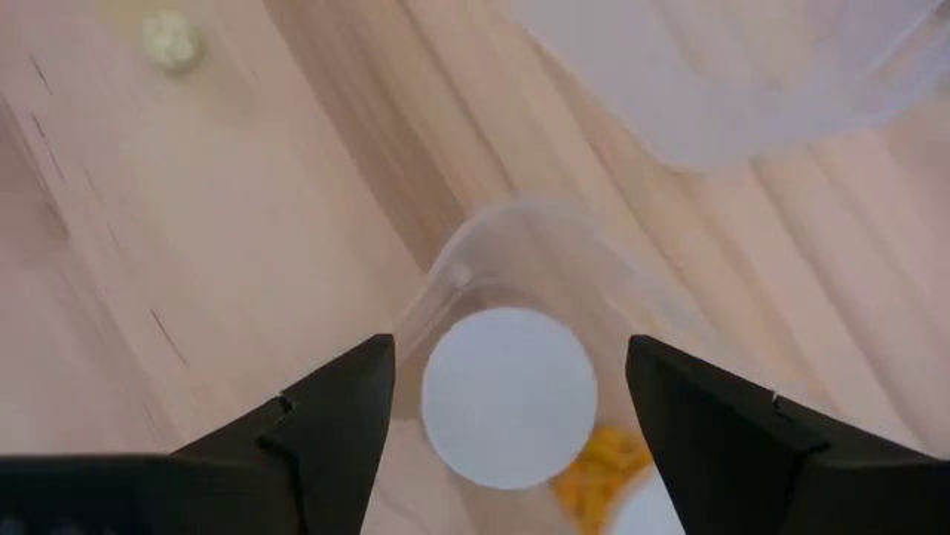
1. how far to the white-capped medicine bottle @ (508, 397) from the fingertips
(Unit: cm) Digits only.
1.6
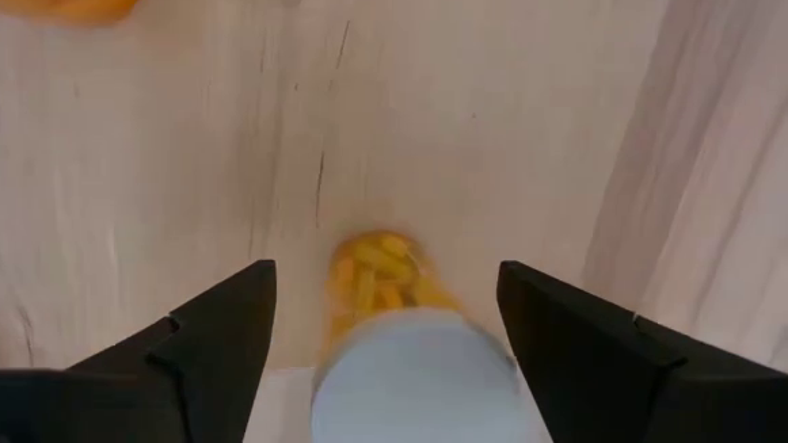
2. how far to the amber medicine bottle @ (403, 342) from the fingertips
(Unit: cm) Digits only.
2.8
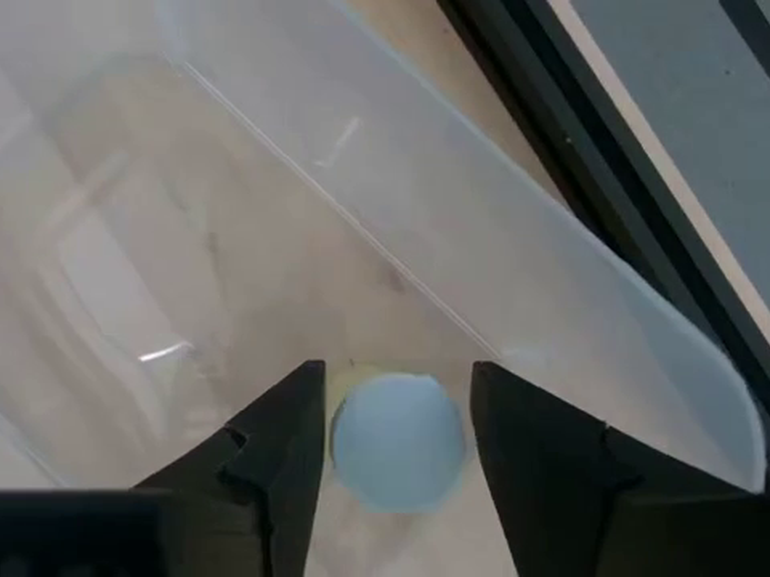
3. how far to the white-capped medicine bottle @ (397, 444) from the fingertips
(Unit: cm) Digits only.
1.8
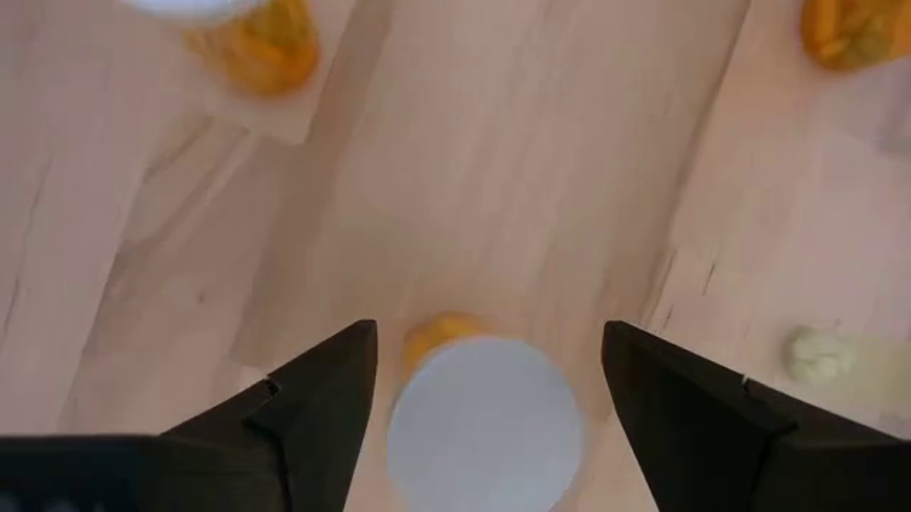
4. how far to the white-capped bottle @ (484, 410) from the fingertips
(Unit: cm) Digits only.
1.9
